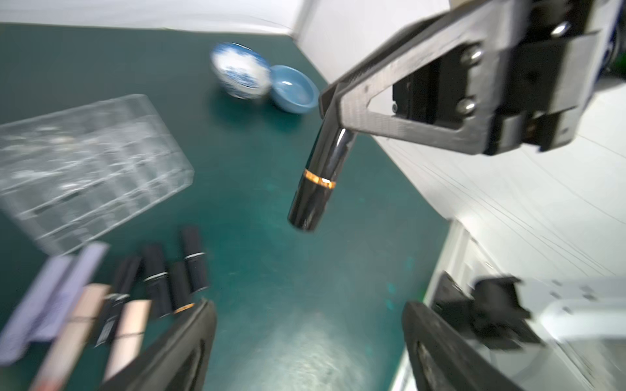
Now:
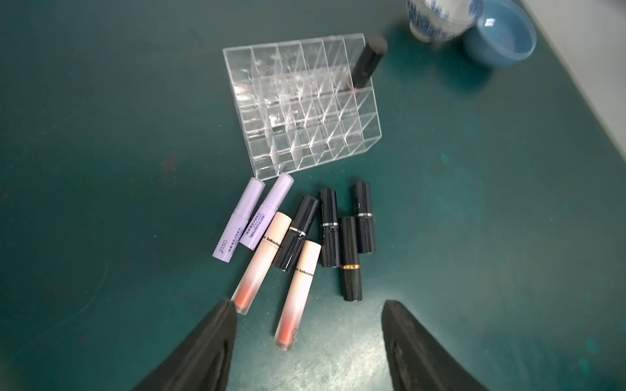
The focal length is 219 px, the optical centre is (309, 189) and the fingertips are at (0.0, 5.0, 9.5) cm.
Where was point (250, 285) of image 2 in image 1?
[50, 378]
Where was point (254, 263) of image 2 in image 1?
[55, 352]
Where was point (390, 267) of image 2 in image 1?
[229, 293]
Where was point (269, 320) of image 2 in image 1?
out of view
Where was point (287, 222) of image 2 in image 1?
[99, 292]
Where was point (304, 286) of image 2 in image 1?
[127, 351]
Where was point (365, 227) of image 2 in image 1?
[195, 266]
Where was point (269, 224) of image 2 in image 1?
[74, 302]
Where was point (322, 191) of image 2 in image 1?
[144, 247]
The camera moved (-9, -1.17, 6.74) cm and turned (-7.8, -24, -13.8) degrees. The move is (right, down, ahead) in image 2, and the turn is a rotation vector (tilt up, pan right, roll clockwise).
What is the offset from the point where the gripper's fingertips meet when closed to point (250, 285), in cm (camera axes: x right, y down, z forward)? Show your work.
Match in image 1: (50, 378)
Lens distortion: small
With the camera's turn undone = (50, 378) rotated by (7.8, 24, 13.8) degrees = (193, 253)
Shift in x = 193 - 250 = -57 px
Pixels from centre = 193 - 309 = -116 px
Depth = (focal length · move right - pixels from centre · move ahead) / shift = (219 · (-9) - (-116) · 6.74) / (-57) = (-1971 - (-781.84)) / (-57) = -1189.16 / (-57) = 20.9 cm
Right of the camera ≈ -5.6 cm
Down from the camera ≈ 8.6 cm
Offset = (right, down, depth) - fingertips = (-5.6, 8.6, 20.9) - (0.0, 5.0, 9.5) = (-5.6, 3.6, 11.4) cm
Between the fingers? no
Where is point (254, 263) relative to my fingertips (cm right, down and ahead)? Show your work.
Match in image 1: (55, 352)
Lens distortion: small
With the camera's turn undone = (55, 352) rotated by (7.8, 24, 13.8) degrees = (197, 238)
Shift in x = 197 - 254 = -57 px
Pixels from centre = 197 - 309 = -112 px
Depth = (focal length · move right - pixels from centre · move ahead) / shift = (219 · (-9) - (-112) · 6.74) / (-57) = (-1971 - (-754.88)) / (-57) = -1216.12 / (-57) = 21.3 cm
Right of the camera ≈ -5.4 cm
Down from the camera ≈ 6.8 cm
Offset = (right, down, depth) - fingertips = (-5.4, 6.8, 21.3) - (0.0, 5.0, 9.5) = (-5.4, 1.8, 11.8) cm
Between the fingers? no
